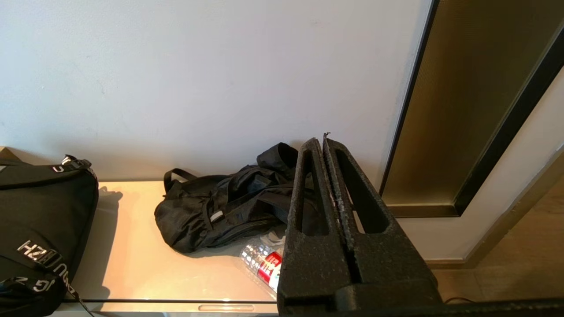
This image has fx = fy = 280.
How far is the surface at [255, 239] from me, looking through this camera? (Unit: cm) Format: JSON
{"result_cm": 63.6}
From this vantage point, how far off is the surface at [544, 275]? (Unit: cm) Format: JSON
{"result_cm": 133.9}
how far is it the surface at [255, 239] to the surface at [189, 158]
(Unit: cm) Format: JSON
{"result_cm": 31.0}
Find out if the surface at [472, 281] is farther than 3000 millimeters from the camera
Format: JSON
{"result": false}
